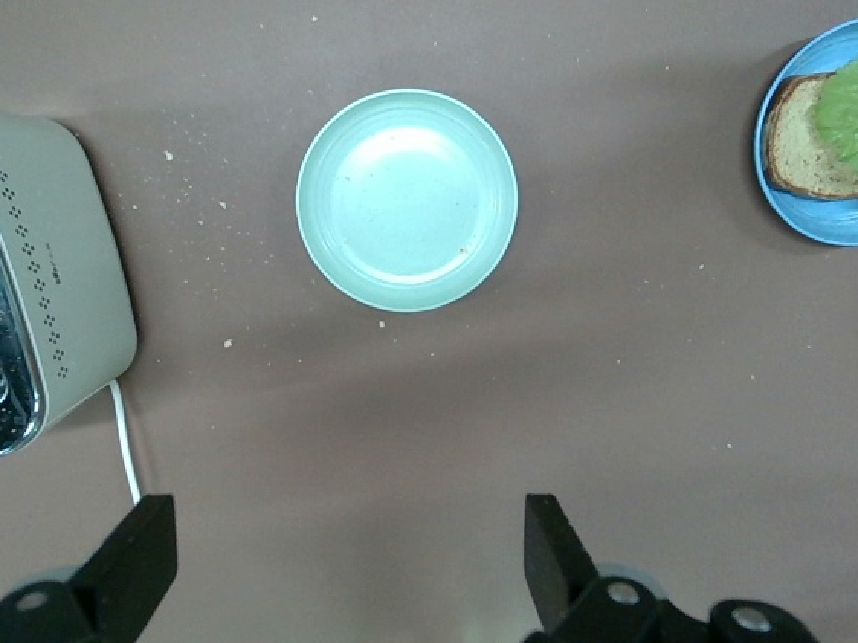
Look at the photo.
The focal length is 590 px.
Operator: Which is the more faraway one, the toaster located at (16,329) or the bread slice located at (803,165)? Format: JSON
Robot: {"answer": "bread slice"}
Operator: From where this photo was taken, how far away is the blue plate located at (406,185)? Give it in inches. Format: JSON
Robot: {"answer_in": 21.5}
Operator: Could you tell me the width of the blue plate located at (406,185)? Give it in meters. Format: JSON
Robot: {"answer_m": 0.198}
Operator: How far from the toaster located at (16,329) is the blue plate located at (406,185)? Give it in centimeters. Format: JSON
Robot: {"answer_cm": 32.9}
